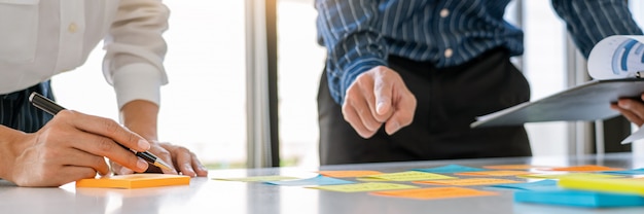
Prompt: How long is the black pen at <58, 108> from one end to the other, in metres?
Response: Looks like 0.134 m.

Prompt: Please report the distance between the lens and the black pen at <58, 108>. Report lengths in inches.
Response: The camera is 36.2 in from the black pen at <58, 108>.

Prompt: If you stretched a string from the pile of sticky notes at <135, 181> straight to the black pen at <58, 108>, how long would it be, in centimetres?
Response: About 12.8 cm, straight-line.

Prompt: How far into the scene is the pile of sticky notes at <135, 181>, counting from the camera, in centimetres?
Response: Around 83.7 cm.

